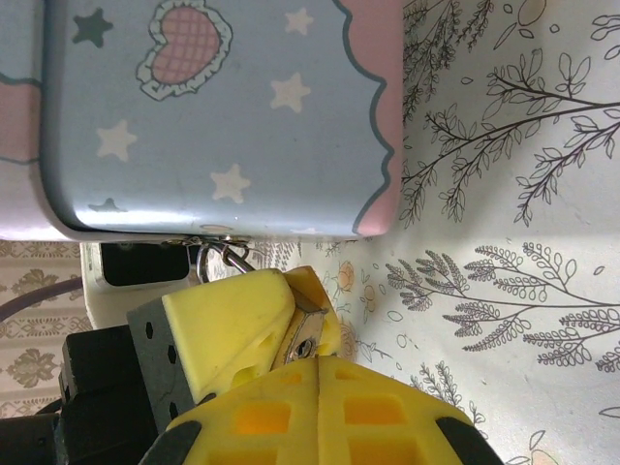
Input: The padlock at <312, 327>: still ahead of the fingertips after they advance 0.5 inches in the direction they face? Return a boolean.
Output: true
